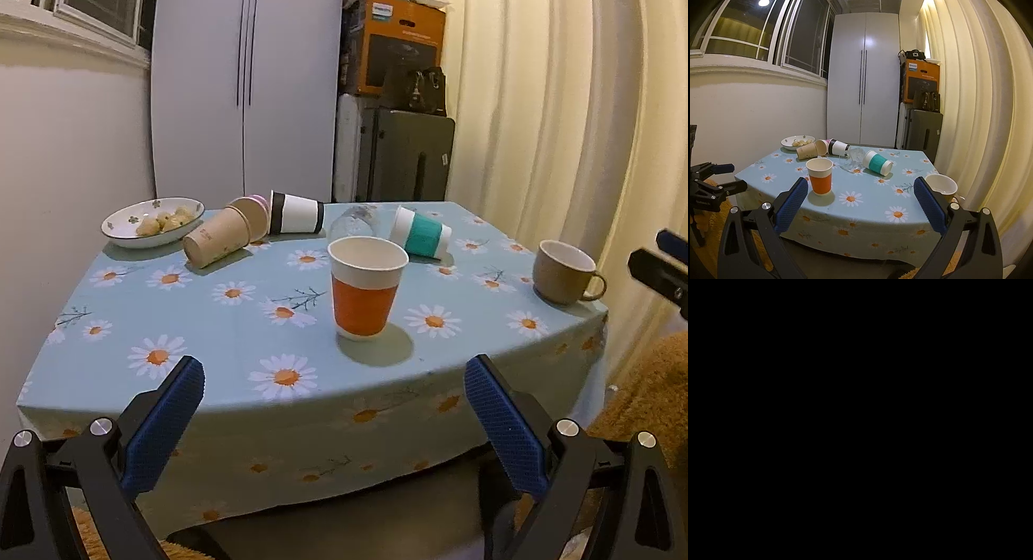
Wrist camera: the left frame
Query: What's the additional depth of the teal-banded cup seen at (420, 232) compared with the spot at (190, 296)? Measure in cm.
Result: 10.7 cm
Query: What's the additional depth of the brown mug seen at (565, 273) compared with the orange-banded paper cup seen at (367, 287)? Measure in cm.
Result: 8.5 cm
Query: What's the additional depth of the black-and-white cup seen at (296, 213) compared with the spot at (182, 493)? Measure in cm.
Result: 24.5 cm
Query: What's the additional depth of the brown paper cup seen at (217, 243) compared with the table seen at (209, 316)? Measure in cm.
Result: 8.2 cm
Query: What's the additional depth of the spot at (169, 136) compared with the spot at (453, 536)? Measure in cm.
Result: 93.5 cm
